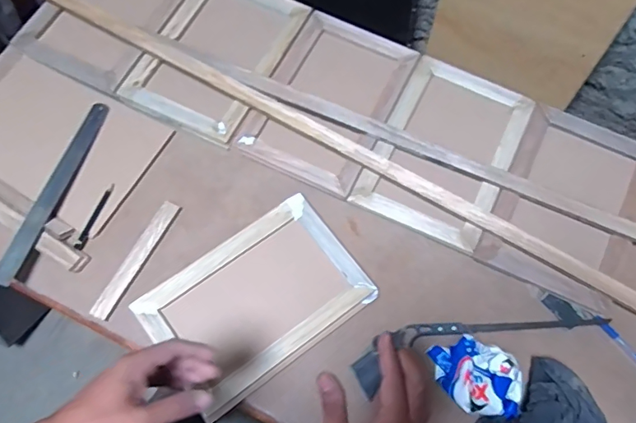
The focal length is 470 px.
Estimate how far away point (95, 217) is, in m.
0.702
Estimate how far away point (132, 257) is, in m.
0.680
